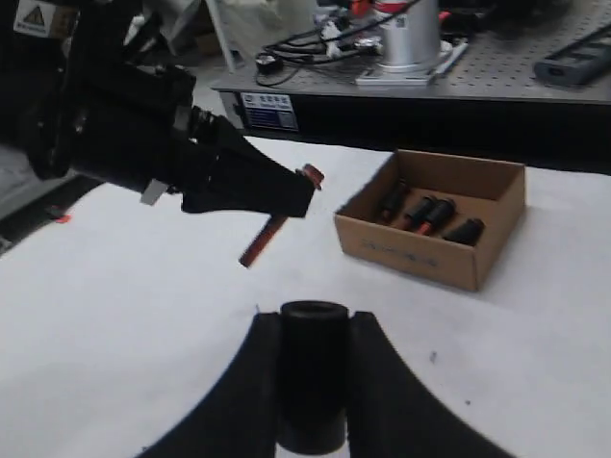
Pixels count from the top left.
Q: Along the viewing direction, how far away is the spot at pixel (60, 273)? In cm, please.
A: 60.8
Q: I want the one farther from the camera, the spot at pixel (574, 445) or the sleeve at (313, 375).
A: spot at pixel (574, 445)
Q: Camera-wise, the box at (412, 251) or the spot at pixel (311, 105), which is closer?
A: box at (412, 251)
Q: does the spot at pixel (5, 48) sit closer to the lens than the spot at pixel (408, 318) does
A: Yes
Q: Find the real distance, not the image one, between the box at (412, 251) and the spot at pixel (311, 105). In cm, please.
A: 42.9
Q: Give an estimate of the distance between the sleeve at (313, 375) and the spot at pixel (60, 273). In cm, please.
A: 59.4
